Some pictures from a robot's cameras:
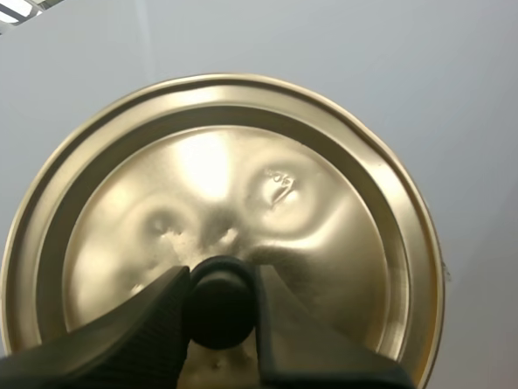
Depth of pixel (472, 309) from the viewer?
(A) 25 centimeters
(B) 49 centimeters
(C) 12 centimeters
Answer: B
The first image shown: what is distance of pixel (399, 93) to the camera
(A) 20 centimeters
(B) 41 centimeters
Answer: B
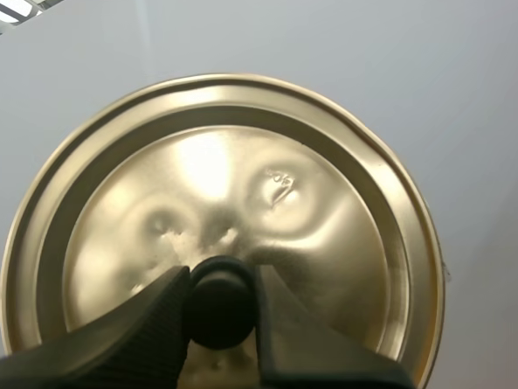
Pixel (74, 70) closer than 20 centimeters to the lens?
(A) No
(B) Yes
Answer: A
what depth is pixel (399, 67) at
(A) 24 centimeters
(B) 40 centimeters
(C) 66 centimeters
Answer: B
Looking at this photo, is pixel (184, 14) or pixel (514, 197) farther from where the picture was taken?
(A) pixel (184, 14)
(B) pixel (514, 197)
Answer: B
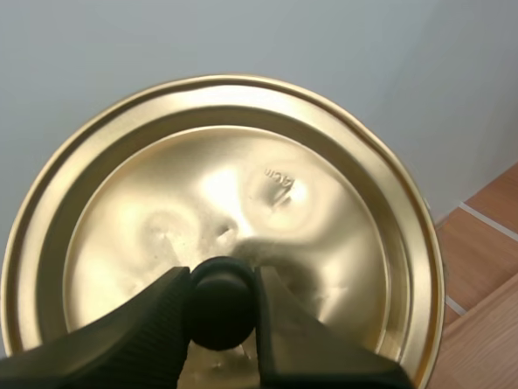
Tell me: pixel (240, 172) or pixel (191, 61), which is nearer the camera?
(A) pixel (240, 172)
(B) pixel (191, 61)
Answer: A
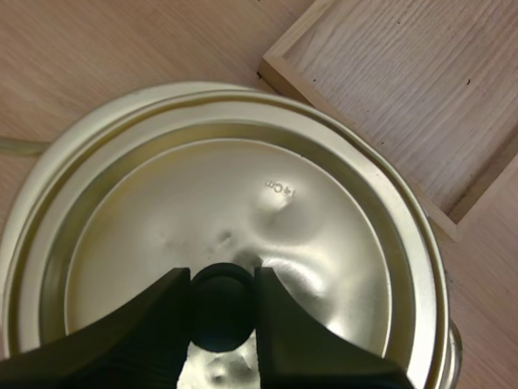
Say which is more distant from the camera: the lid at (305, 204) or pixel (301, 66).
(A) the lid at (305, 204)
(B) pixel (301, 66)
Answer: B
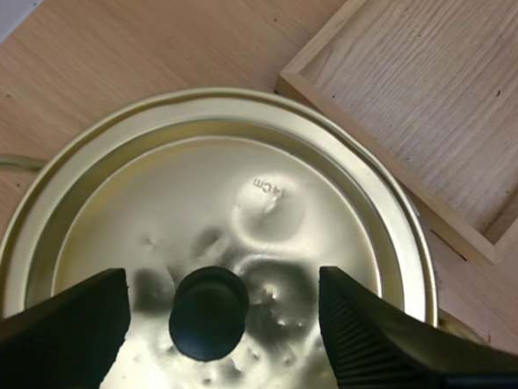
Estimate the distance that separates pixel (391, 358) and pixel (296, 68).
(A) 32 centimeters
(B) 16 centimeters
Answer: B
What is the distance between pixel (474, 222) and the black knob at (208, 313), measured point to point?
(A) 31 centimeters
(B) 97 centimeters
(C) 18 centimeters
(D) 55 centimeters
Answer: C
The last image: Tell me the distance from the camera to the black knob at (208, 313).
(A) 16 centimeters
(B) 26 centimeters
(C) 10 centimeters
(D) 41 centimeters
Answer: C
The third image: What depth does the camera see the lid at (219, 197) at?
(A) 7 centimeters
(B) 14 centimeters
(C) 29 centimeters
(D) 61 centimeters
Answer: B
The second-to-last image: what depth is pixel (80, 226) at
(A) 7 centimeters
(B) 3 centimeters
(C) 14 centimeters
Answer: C
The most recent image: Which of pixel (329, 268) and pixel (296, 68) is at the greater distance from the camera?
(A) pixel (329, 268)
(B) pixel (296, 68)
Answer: B
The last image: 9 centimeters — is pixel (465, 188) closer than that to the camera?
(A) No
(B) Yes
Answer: A
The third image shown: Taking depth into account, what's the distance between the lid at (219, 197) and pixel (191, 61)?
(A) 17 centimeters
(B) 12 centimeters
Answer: A
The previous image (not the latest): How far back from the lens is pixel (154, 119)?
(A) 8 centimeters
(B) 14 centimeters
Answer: B
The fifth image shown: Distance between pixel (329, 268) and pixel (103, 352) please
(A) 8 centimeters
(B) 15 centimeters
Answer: A
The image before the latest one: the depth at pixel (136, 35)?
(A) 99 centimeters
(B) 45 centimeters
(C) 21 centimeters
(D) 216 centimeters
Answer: C
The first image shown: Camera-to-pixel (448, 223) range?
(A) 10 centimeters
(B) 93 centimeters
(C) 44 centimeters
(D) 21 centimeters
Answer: C
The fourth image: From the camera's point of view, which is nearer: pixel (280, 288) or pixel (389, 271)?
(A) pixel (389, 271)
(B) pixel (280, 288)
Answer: B
